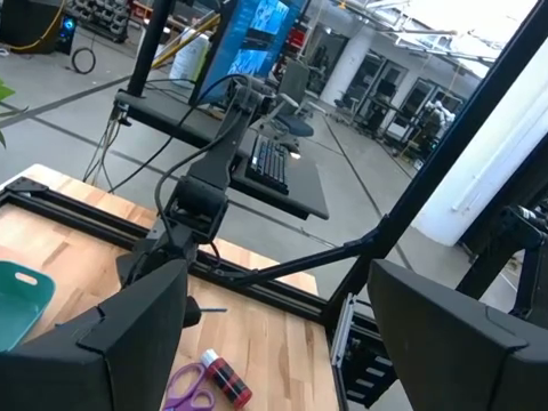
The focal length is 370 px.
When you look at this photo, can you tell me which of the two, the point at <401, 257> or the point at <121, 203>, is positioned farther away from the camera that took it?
The point at <401, 257>, it's more distant.
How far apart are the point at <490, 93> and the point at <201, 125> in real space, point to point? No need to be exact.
Best guess: 0.8 m.
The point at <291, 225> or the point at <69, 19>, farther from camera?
The farther one is the point at <69, 19>.
